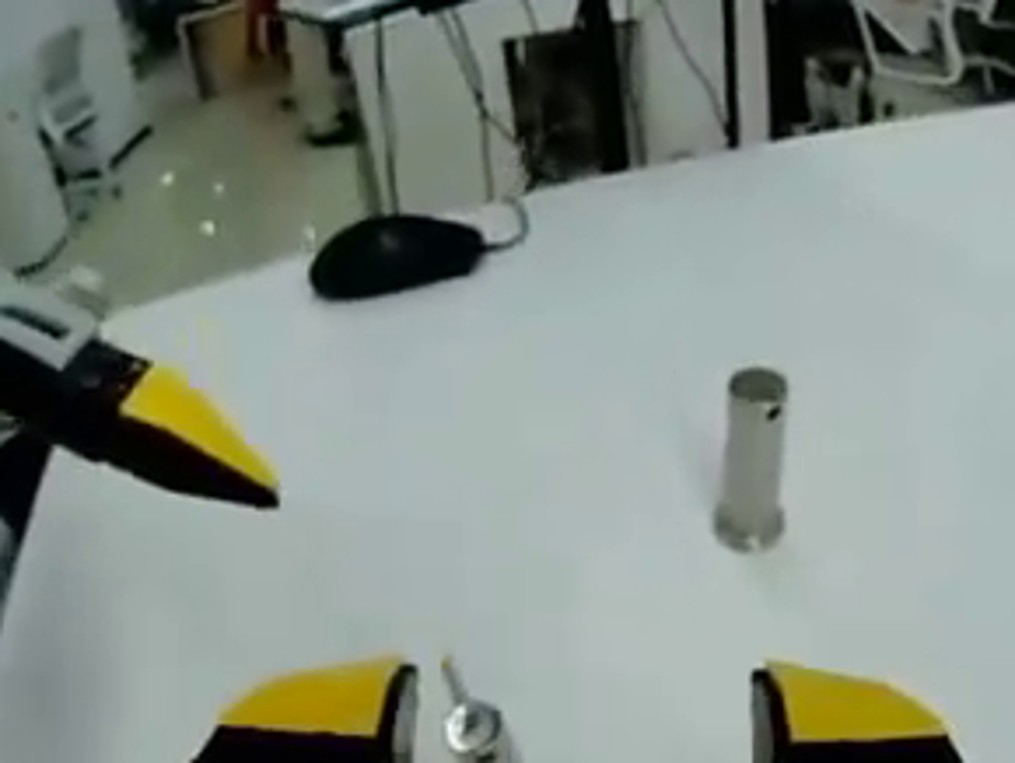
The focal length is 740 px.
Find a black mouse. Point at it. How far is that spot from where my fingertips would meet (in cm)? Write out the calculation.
Where the fingertips would meet: at (583, 688), depth ≈ 12.5 cm
Black mouse: at (390, 253), depth ≈ 43.5 cm
Ahead = object depth - fingertip depth = 43.5 - 12.5 = 31.0 cm
Right of the fingertips ≈ -10.7 cm
Down from the fingertips ≈ -11.9 cm
Straight-line distance = √(ahead² + right² + down²) = √(31.0² + (-10.7)² + (-11.9)²) = 34.9 cm
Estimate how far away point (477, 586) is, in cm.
25.0
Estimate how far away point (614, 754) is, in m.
0.19
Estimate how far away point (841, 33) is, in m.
2.02
